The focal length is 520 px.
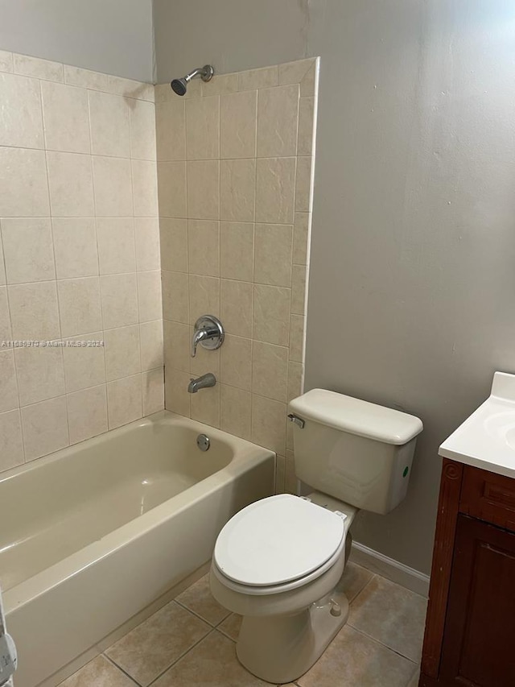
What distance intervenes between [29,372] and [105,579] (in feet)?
2.81

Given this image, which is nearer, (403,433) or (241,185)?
(403,433)

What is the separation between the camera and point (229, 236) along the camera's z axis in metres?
2.12

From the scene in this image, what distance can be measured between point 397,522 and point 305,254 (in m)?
1.04

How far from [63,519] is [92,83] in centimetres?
174

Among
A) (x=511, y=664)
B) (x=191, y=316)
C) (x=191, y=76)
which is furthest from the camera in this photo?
(x=191, y=316)

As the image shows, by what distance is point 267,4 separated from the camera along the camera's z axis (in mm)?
1822

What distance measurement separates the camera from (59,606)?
1479 mm

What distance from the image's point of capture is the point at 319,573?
142 cm

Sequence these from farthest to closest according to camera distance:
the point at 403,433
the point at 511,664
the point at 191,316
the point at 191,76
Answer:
the point at 191,316, the point at 191,76, the point at 403,433, the point at 511,664

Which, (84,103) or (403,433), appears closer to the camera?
(403,433)

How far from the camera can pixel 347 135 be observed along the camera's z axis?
5.72ft

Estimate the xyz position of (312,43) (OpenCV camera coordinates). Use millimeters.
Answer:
(185, -1007, 1754)

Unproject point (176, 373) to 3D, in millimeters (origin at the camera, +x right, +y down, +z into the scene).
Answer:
(-388, 143, 2508)

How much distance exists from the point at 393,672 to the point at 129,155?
2.14 meters

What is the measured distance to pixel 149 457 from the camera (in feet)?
8.03

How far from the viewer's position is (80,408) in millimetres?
2225

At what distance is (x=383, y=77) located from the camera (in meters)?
1.63

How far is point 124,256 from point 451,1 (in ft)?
4.93

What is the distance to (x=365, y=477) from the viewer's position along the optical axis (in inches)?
67.4

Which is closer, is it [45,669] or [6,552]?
[45,669]

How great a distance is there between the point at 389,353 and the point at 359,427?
11.8 inches

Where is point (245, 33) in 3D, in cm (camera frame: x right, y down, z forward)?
(-5, -113, 191)
